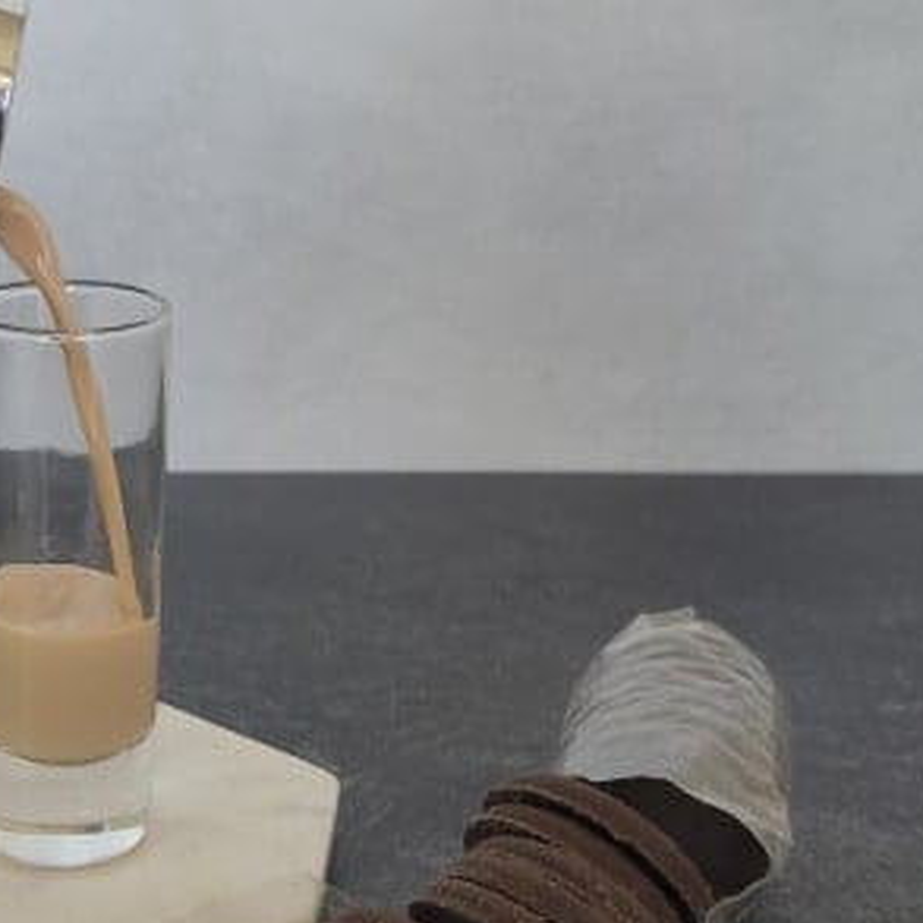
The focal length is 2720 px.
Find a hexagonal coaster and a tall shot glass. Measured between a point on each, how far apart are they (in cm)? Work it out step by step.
Hexagonal coaster: pixel (61, 921), depth ~ 49.1 cm
Tall shot glass: pixel (67, 565), depth ~ 50.5 cm
Offset in the image plane ~ 6.5 cm
Depth offset = 50.5 - 49.1 = 1.4 cm
Straight-line distance = sqrt(offset in the image plane**2 + depth offset**2) = sqrt(6.5**2 + 1.4**2) = 6.6 cm
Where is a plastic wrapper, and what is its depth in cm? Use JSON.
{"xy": [707, 801], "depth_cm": 49.7}
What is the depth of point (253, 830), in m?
0.525
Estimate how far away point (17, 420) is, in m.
0.488
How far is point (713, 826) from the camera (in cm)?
49.4
